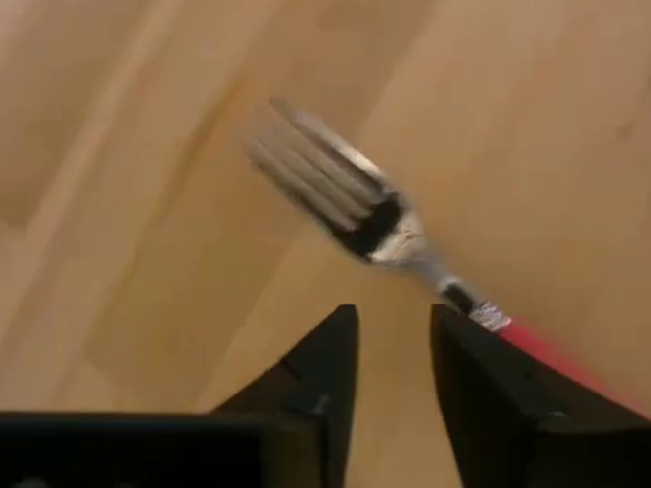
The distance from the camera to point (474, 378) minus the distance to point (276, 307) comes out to -9.8 centimeters.
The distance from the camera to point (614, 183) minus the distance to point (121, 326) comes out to -2.3 centimeters.
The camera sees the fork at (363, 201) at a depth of 16.5 centimeters.
